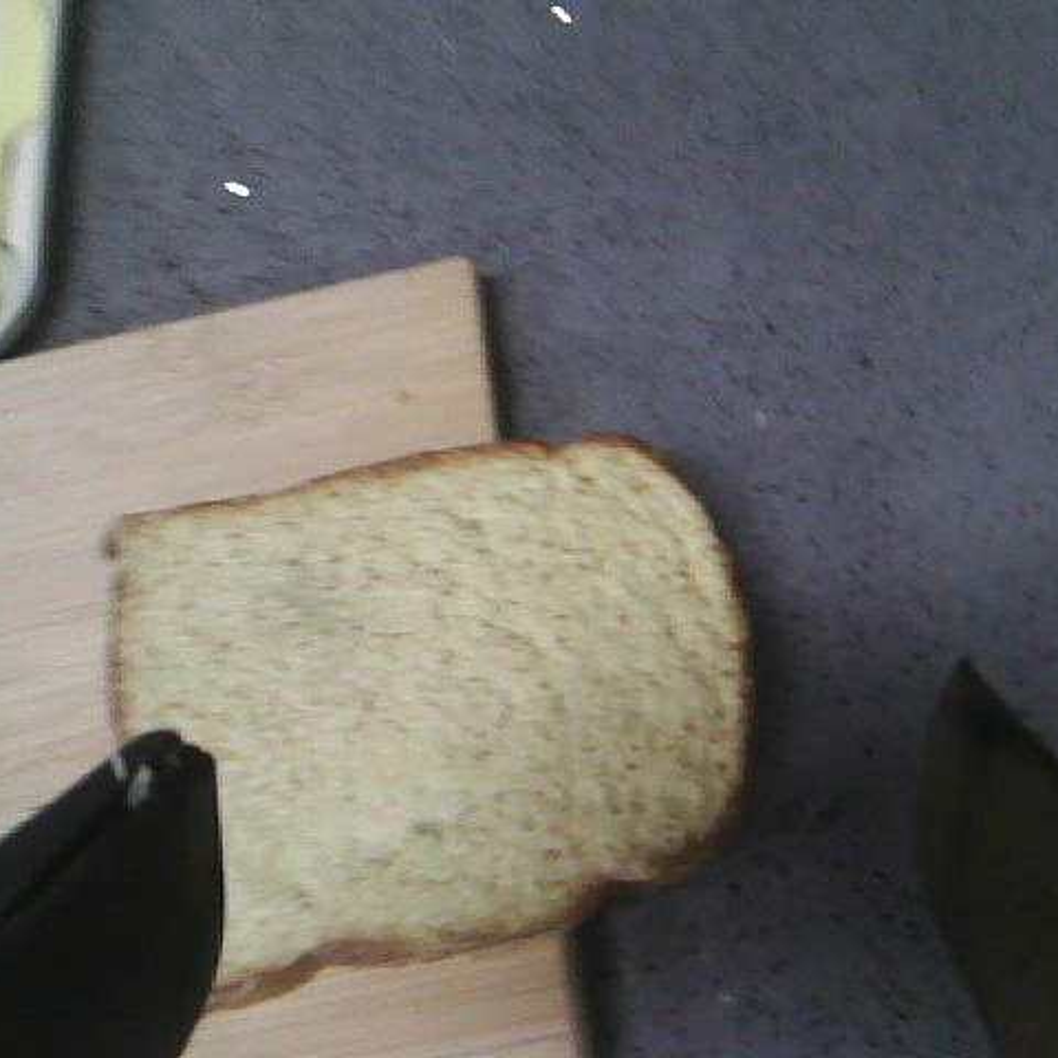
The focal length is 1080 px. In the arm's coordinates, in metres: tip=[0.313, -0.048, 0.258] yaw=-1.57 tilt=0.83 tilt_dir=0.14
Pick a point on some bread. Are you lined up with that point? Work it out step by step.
Bread: at (424, 693)
Where the gripper would land if it went straight down: (670, 933)
Error right in the picture ≈ -0.051 m
Error up in the picture ≈ 0.050 m
Picture right, in the arm's axes = (cos(yaw), sin(yaw)) = (cos(-1.57), sin(-1.57)) = (0.001, -1.000)
Picture up, in the arm's axes = (-sin(yaw), cos(yaw)) = (1.000, 0.001)
Move = error right × picture right + error up × picture up = -0.051 × (0.001, -1.000) + 0.050 × (1.000, 0.001) = (0.050, 0.051) m
Goal = tip + move = (0.313, -0.048) + (0.050, 0.051) = (0.363, 0.003) m
Length of the move = √(0.050² + 0.051²) = 0.071 m
Lined up (within 0.02 m)? 0.071 ≥ 0.02, so no
